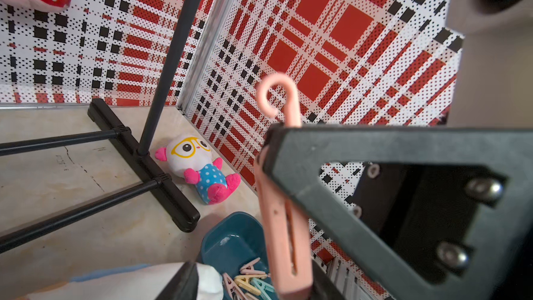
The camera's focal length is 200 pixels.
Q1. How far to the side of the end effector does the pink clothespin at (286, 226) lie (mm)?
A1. Right: 12 mm

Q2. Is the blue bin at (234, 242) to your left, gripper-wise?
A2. Yes

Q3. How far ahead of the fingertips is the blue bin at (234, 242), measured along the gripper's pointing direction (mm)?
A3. 263 mm

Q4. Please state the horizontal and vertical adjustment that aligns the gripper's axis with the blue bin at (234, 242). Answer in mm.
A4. Left: 31 mm, down: 282 mm

